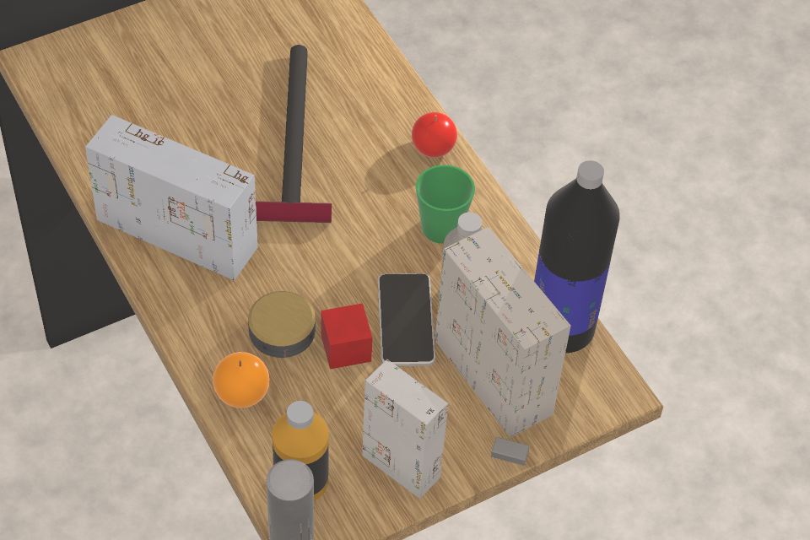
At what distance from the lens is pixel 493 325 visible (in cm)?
207.9

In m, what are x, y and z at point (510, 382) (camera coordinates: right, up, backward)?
(0.125, -0.134, -2.108)

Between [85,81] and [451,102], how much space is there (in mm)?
1149

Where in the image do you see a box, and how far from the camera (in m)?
(500, 331), 2.066 m

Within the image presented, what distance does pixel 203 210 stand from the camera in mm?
2221

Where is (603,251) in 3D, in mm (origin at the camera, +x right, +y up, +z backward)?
(236, 22, -2106)

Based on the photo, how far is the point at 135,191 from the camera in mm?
2265

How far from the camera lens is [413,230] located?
237.3cm

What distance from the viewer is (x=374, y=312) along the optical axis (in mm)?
2290

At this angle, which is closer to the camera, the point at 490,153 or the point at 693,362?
the point at 693,362

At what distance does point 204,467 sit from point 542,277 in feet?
3.360

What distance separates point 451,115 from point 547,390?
1431mm

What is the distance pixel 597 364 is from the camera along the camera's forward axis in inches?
88.79

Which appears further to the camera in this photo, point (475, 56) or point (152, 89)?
point (475, 56)

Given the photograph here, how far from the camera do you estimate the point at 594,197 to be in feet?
6.740

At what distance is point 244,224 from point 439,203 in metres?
0.279

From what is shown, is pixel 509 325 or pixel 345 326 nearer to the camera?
pixel 509 325

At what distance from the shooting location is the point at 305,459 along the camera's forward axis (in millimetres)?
2036
